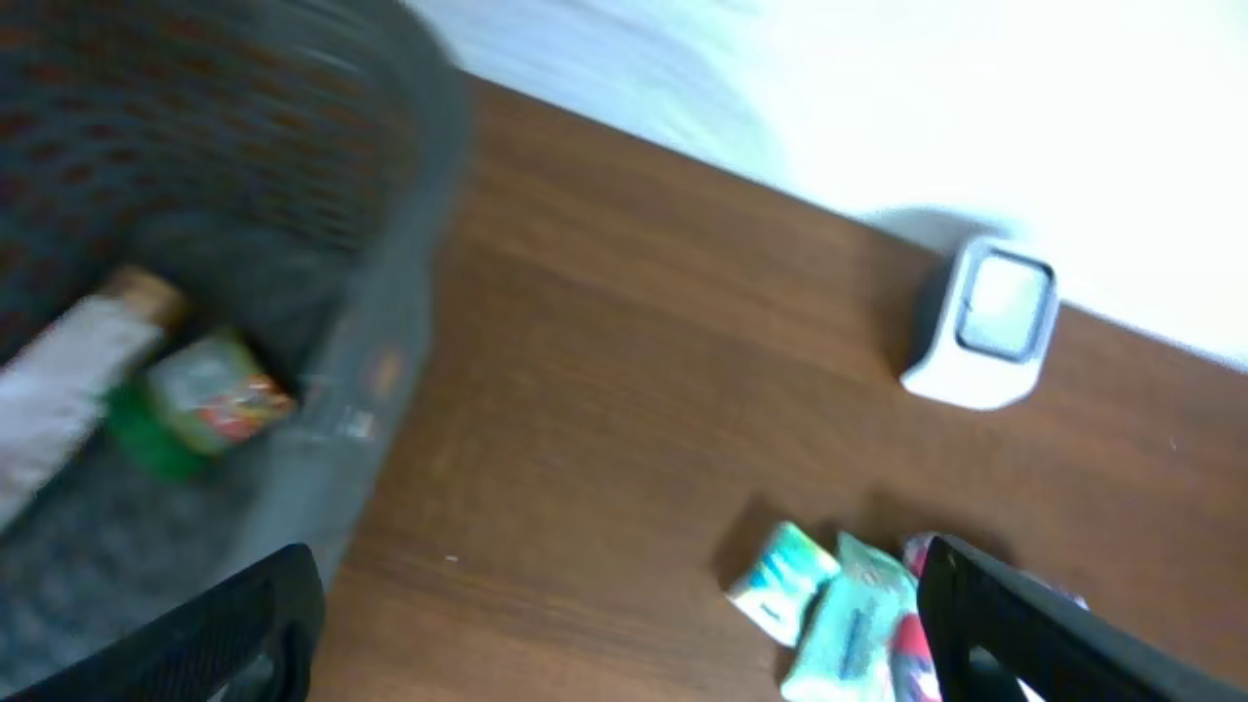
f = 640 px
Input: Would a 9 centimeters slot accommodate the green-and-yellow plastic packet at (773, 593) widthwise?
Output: Yes
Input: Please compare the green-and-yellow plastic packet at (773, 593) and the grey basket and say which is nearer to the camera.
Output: The grey basket
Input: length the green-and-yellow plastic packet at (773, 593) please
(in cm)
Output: Approximately 7.3 centimeters
